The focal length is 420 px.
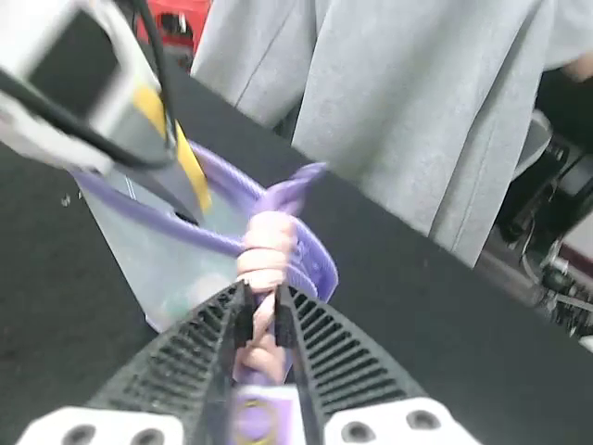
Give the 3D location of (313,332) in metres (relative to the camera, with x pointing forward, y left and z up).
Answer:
(0.110, -0.006, -0.030)

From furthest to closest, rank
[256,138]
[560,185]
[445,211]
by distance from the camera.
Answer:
[560,185] → [445,211] → [256,138]

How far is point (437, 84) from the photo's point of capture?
566mm

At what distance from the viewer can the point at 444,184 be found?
2.099 ft

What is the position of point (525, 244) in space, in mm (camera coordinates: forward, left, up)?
(1579, -877, -100)

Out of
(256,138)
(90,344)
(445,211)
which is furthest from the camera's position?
(445,211)

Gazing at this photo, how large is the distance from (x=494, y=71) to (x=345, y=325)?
1.769ft

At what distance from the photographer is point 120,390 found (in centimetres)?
8.5

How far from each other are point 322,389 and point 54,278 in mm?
319

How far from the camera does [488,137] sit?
1.977ft

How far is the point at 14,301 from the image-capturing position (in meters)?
0.321

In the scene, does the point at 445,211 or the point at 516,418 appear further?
the point at 445,211

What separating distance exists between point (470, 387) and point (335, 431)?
325mm

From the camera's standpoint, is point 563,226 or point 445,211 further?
point 563,226

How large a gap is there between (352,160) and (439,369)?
1.336 feet

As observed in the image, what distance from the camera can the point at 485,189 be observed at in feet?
2.128

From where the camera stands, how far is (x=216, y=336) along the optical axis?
0.343 ft

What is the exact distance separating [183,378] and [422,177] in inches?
23.74

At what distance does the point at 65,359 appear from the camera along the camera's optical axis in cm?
30.3

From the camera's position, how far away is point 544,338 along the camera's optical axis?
15.61 inches

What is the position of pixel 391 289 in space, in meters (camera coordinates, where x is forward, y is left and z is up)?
(0.400, -0.095, -0.069)

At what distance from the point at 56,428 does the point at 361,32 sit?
23.01 inches

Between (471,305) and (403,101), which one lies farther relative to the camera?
(403,101)
